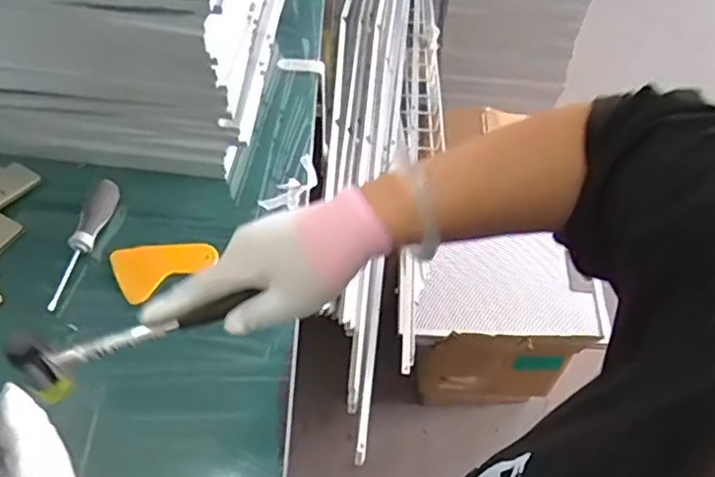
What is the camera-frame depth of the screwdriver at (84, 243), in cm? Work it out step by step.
Edges: (119, 187), (46, 307)
True size across the view ≈ 14.6 cm
Apparent size = √((119 − 46)² + (307 − 187)²) = 140 px
Focal length ≈ 620 px
Depth = focal length × true size / apparent size = 620 × 14.6 / 140 = 64.7 cm
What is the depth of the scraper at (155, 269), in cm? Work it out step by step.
Edges: (122, 295), (211, 245)
True size across the view ≈ 10.7 cm
Apparent size = √((211 − 122)² + (295 − 245)²) = 102 px
Depth = focal length × true size / apparent size = 620 × 10.7 / 102 = 65.0 cm
